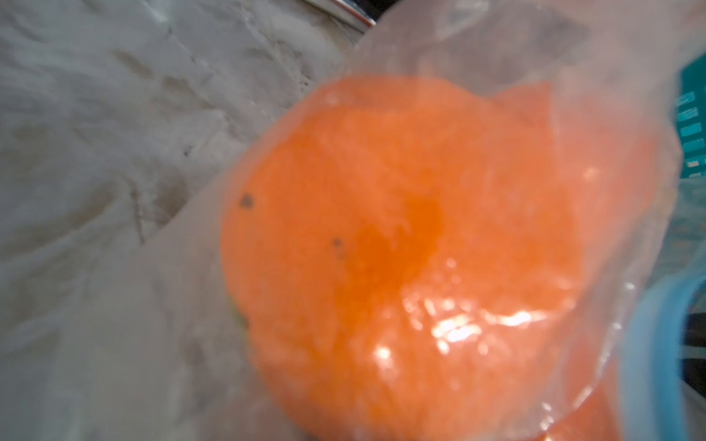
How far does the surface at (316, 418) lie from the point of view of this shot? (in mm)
It's 62 millimetres away.
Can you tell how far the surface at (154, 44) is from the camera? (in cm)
I'd say 8.3 centimetres.
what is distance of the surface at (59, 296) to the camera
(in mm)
That's 65 millimetres.
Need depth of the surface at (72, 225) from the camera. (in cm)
It's 6.7 centimetres away.
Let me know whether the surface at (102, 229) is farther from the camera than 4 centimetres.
Yes.
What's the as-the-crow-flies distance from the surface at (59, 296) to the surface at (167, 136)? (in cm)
5.0 centimetres
